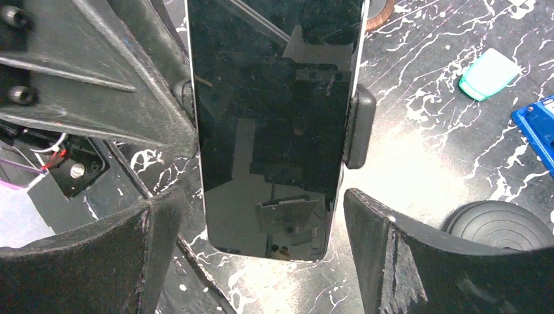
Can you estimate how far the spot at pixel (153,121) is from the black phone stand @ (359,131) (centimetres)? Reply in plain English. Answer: Around 8.7 cm, point to point.
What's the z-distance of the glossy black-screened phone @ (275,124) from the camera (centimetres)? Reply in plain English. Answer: That's 11.8 cm.
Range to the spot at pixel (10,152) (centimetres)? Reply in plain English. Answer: It's about 40.6 cm away.
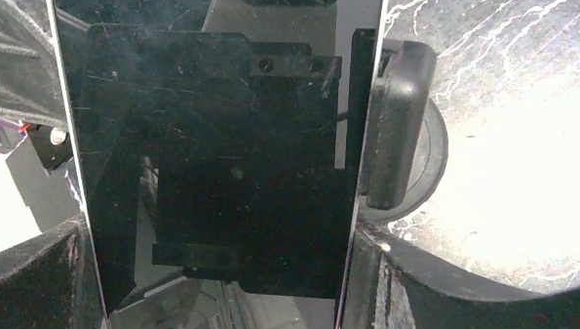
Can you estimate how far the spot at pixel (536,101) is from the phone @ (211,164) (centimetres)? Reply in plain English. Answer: Around 27.3 cm, point to point.
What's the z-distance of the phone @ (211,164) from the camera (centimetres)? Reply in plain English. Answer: That's 9.8 cm.
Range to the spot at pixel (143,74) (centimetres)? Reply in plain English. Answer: It's about 8.8 cm away.
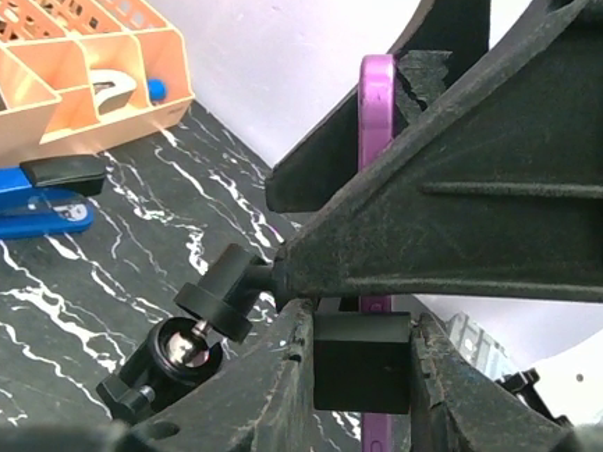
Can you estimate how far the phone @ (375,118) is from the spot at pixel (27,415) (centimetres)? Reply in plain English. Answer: Around 34.8 cm, point to point.
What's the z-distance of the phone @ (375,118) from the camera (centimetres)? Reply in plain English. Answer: That's 13.6 cm.
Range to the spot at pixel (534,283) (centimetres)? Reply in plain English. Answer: It's about 12.5 cm away.
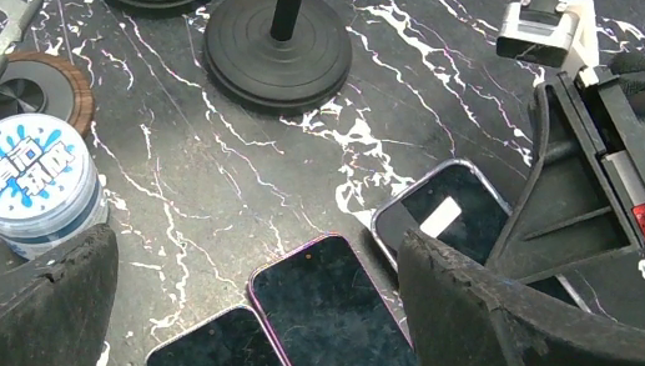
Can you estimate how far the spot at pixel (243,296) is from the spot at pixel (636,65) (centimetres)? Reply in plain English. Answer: Around 26.5 cm, point to point.
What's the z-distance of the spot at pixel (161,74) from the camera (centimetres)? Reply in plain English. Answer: That's 38.2 cm.
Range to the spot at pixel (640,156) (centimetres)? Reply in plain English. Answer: It's about 28.4 cm away.
